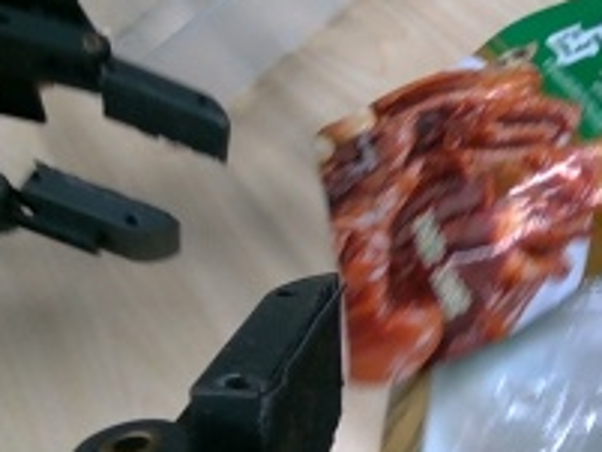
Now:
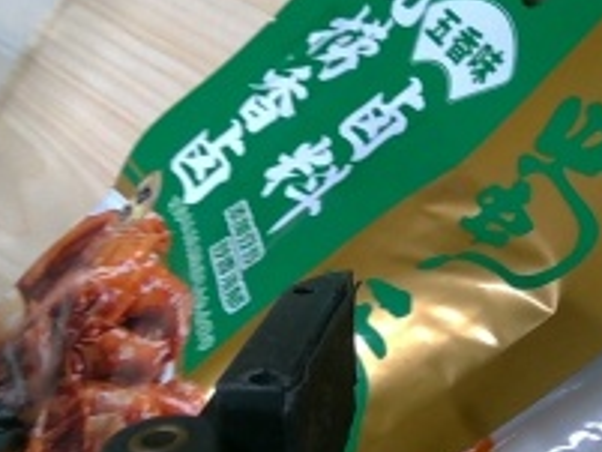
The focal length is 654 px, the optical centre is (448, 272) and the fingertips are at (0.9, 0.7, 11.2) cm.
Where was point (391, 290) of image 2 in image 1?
out of view
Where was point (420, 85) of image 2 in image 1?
out of view
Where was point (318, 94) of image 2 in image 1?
out of view
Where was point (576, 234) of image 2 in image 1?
out of view
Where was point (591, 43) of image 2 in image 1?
out of view
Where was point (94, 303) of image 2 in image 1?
[471, 109]
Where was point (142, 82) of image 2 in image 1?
out of view
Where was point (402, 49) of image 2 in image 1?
out of view
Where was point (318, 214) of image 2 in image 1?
out of view
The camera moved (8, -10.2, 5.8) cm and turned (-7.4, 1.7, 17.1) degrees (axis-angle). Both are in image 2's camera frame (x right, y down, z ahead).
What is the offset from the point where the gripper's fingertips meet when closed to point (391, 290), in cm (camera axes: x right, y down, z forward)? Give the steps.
Match in image 1: out of view, so can't triangulate
Depth by eye ≈ 13.2 cm
Right of the camera = (x − centre x) × depth / focal length = (391 − 448) × 13.2 / 654 = -1.2 cm
Down from the camera = (y − centre y) × depth / focal length = (290 − 272) × 13.2 / 654 = 0.4 cm
Offset = (right, down, depth) − fingertips = (-1.2, 0.4, 13.2) − (0.9, 0.7, 11.2) = (-2.1, -0.3, 2.0) cm
Between the fingers? no
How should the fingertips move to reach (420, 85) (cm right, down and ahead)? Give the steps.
Match in image 1: out of view, so can't triangulate
Depth by eye ≈ 16.0 cm
Right of the camera = (x − centre x) × depth / focal length = (420 − 448) × 16.0 / 654 = -0.7 cm
Down from the camera = (y − centre y) × depth / focal length = (85 − 272) × 16.0 / 654 = -4.6 cm
Offset = (right, down, depth) − fingertips = (-0.7, -4.6, 16.0) − (0.9, 0.7, 11.2) = (-1.6, -5.3, 4.8) cm
Between the fingers? no
